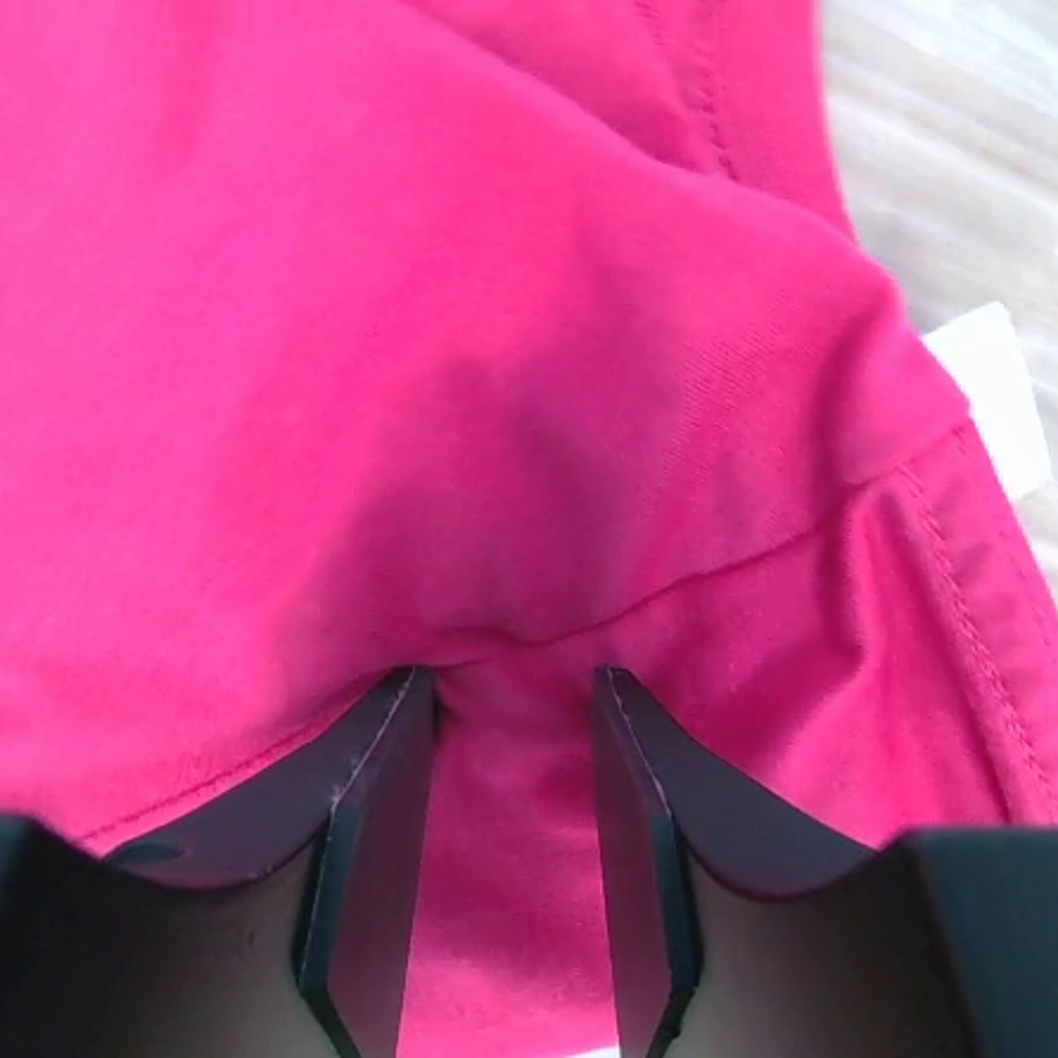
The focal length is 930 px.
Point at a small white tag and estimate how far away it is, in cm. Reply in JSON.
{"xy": [976, 345], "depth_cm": 15.3}
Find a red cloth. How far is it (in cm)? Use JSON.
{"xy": [238, 361], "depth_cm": 12.9}
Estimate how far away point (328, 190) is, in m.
0.126
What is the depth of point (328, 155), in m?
0.125
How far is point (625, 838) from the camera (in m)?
0.096
